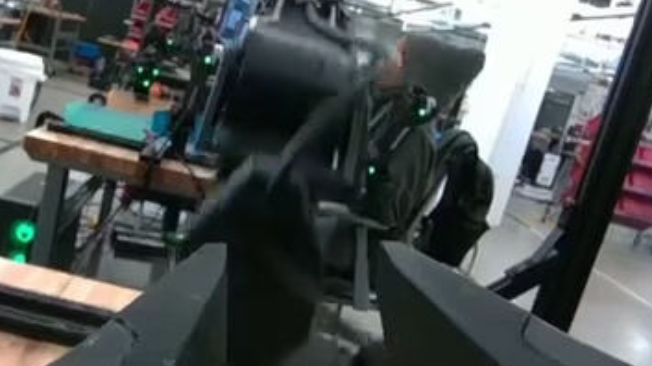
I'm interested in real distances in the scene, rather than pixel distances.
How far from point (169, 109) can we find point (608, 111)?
156.2 centimetres

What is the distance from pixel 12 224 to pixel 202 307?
7.470ft

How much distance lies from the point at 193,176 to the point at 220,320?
1662 mm

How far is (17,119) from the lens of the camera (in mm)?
4899

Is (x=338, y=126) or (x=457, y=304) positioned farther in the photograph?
(x=338, y=126)

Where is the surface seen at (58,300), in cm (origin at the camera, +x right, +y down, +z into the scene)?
(-33.3, 14.6, 71.1)

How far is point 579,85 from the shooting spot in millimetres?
5627

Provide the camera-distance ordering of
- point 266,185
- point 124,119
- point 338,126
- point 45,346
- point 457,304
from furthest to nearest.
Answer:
point 124,119 > point 45,346 > point 338,126 > point 266,185 > point 457,304

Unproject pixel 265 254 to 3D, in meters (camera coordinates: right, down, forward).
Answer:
(-0.025, 0.028, 0.239)

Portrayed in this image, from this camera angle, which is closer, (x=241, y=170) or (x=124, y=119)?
(x=241, y=170)

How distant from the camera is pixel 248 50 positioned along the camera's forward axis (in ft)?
0.984

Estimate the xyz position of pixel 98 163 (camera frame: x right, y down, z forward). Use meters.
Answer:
(-0.665, -0.057, 1.679)

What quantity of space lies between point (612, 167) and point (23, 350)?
26.44 inches

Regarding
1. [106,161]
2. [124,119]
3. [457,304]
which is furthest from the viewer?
[124,119]

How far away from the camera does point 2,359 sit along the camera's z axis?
23.47 inches

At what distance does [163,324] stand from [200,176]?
167.1 cm

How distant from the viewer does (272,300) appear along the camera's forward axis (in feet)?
0.801

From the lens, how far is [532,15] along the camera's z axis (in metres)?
5.215

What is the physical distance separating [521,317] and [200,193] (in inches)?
66.35

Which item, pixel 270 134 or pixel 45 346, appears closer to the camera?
pixel 270 134

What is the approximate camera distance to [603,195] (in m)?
0.691

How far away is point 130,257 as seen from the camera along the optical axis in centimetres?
259.5

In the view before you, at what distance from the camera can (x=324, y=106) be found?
0.303m
